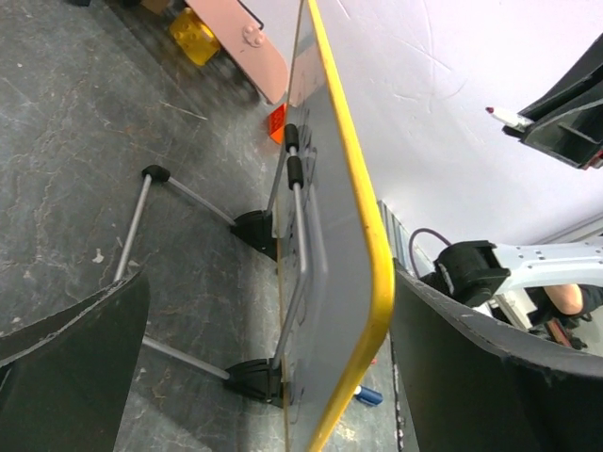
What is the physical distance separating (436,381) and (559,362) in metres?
0.04

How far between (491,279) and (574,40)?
463 millimetres

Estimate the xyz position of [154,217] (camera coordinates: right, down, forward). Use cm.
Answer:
(-11.4, -0.6, 30.9)

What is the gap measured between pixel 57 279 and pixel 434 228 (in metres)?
0.84

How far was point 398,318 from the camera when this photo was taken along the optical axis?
5.15 inches

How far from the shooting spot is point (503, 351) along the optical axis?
7.6 cm

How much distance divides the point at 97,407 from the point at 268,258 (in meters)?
0.32

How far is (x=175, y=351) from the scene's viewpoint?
0.26m

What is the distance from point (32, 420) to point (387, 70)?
80.5 centimetres

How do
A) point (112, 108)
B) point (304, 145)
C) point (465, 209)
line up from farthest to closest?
point (465, 209) > point (112, 108) > point (304, 145)

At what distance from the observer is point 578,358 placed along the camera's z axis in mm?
69

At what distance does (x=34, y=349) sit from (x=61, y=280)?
173 millimetres

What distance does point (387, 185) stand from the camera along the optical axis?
89.1 centimetres

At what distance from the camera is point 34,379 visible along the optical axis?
70 mm

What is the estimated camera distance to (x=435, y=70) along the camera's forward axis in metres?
0.77

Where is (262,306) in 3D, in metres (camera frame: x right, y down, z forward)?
(-0.036, 0.072, 0.364)

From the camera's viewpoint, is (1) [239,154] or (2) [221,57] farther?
(2) [221,57]

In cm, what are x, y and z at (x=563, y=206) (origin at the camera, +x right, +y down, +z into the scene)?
(53.8, -4.0, 87.5)

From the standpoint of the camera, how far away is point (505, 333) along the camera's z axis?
0.287 ft

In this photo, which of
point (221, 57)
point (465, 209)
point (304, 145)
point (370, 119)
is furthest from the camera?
point (465, 209)

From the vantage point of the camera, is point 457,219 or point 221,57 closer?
point 221,57

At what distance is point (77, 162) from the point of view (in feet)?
0.90
